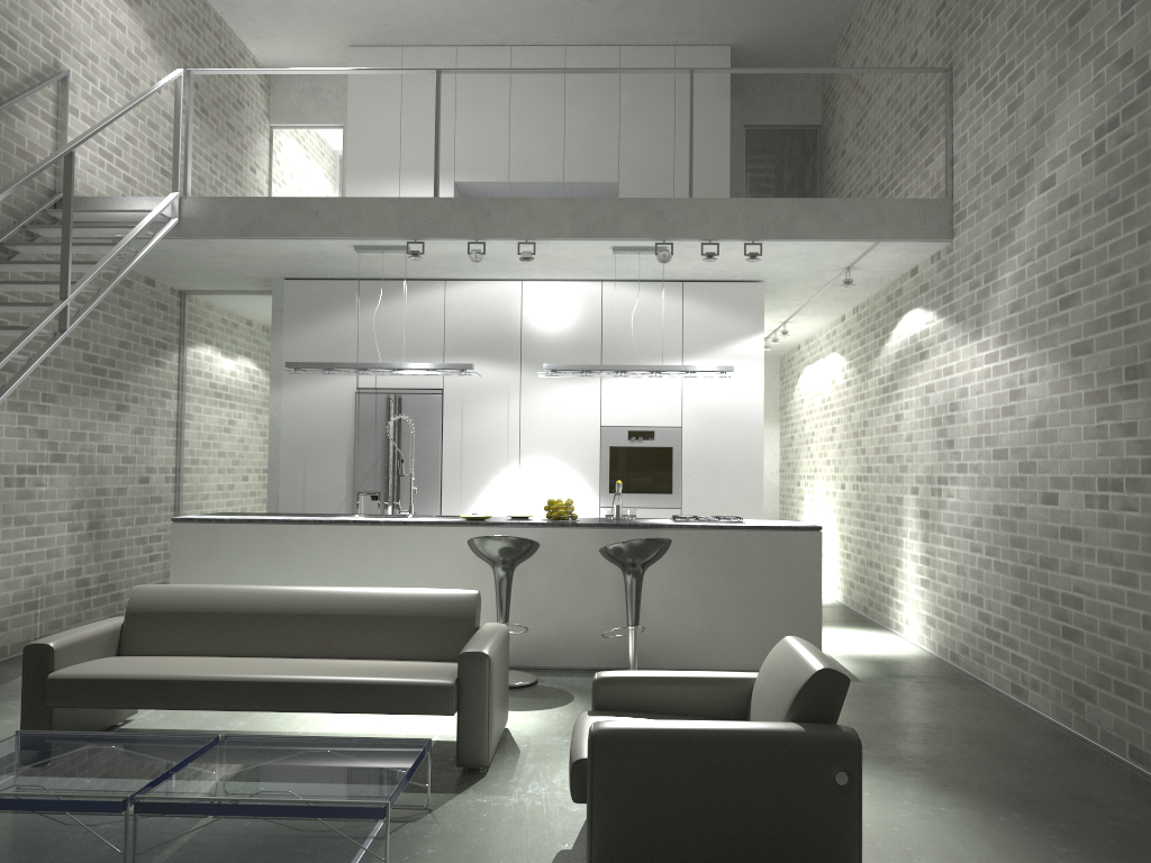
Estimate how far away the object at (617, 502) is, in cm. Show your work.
Edges: (617, 479), (617, 520)
True span ≈ 29.8 cm
Apparent span = 520 - 479 = 41 px
Focal length ≈ 1000 px
Distance = focal length * true span / apparent span = 1000 * 29.8 / 41 = 726.8 cm
